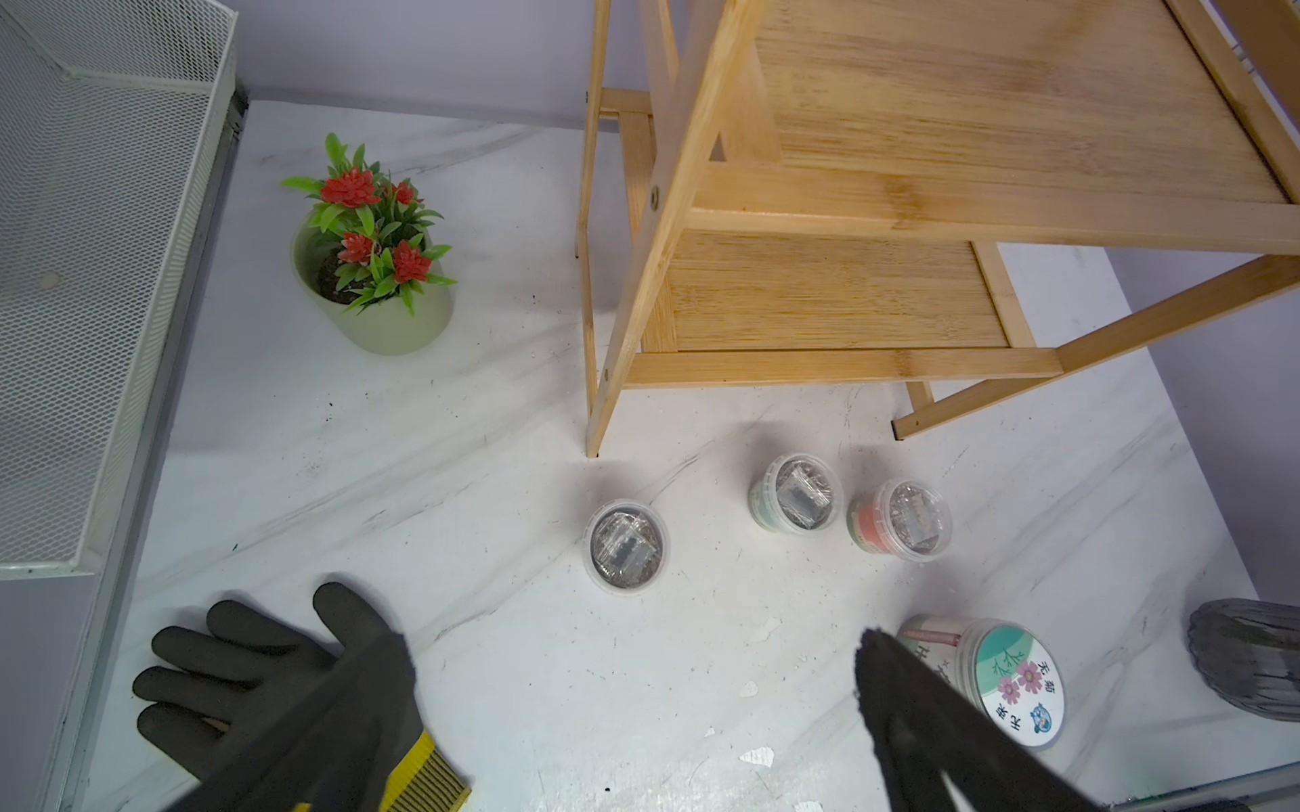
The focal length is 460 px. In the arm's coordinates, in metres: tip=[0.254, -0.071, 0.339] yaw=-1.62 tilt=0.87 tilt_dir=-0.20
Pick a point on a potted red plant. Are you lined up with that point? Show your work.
Potted red plant: at (373, 259)
Spot straight below the gripper: (571, 614)
Offset right in the picture ≈ -0.156 m
Offset up in the picture ≈ 0.217 m
Picture right, in the arm's axes = (cos(yaw), sin(yaw)) = (cos(-1.62), sin(-1.62)) = (-0.049, -0.999)
Picture up, in the arm's axes = (-sin(yaw), cos(yaw)) = (0.999, -0.049)
Move = offset right × picture right + offset up × picture up = -0.156 × (-0.049, -0.999) + 0.217 × (0.999, -0.049) = (0.224, 0.145) m
Target = tip + move = (0.254, -0.071) + (0.224, 0.145) = (0.478, 0.074) m
Length of the move = √(0.224² + 0.145²) = 0.267 m
Lined up (within 0.02 m)? 0.267 ≥ 0.02, so no
